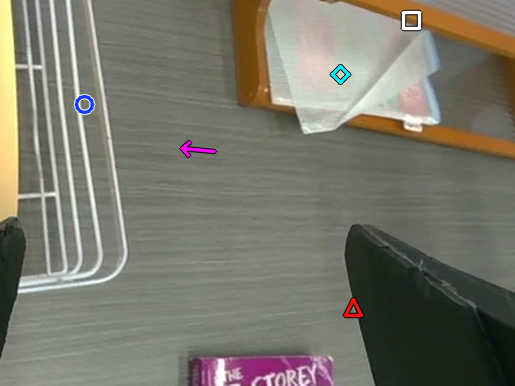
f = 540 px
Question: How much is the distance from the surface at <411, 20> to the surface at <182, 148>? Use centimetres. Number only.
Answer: 23.7

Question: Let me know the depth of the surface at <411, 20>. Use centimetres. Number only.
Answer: 48.9

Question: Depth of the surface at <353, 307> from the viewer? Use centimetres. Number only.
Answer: 56.4

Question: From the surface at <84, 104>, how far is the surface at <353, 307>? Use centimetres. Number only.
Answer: 33.1

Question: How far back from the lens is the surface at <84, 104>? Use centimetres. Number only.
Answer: 46.2

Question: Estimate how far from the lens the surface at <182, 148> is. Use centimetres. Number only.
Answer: 50.5

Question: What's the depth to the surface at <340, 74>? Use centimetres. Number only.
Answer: 59.1

